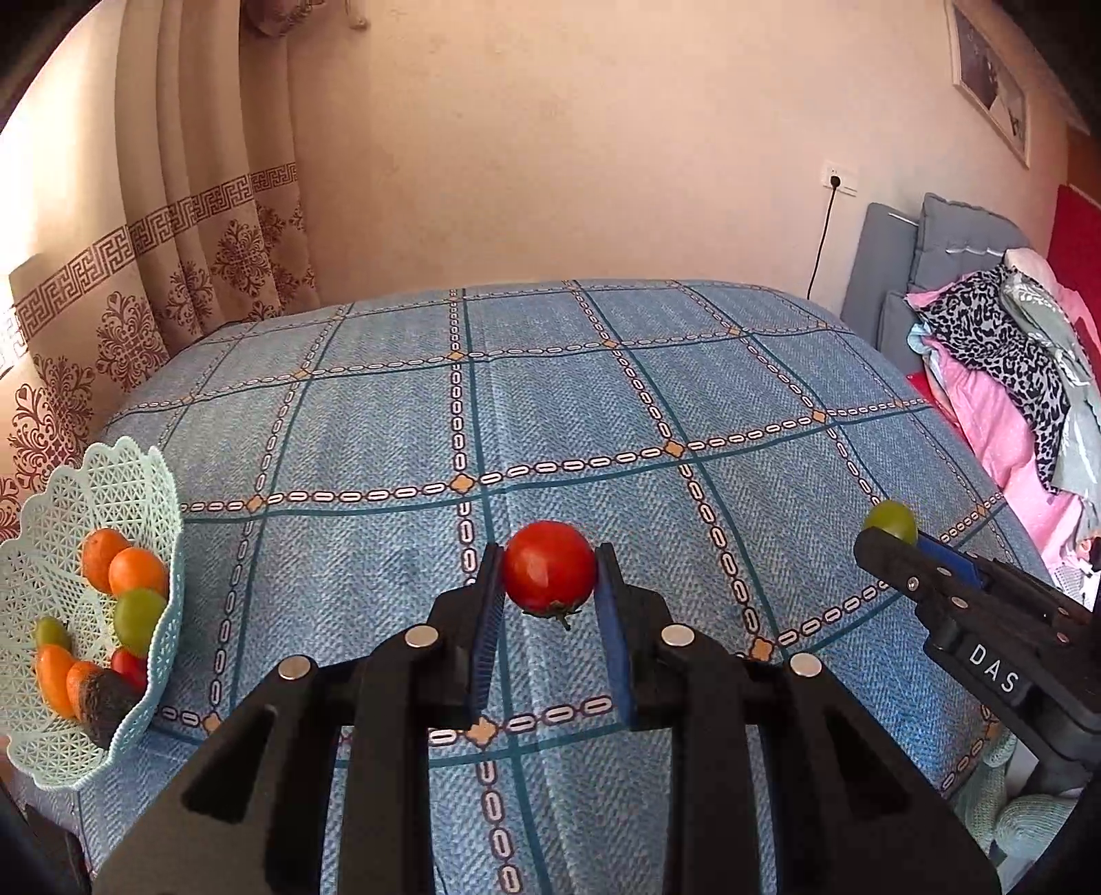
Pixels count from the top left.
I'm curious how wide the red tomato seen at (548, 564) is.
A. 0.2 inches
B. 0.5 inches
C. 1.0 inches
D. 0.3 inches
C
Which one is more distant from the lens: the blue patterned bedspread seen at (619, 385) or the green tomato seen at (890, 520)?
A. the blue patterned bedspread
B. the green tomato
A
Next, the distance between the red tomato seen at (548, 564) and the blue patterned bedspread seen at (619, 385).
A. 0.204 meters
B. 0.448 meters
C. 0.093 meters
A
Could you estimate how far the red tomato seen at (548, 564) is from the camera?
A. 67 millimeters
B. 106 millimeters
B
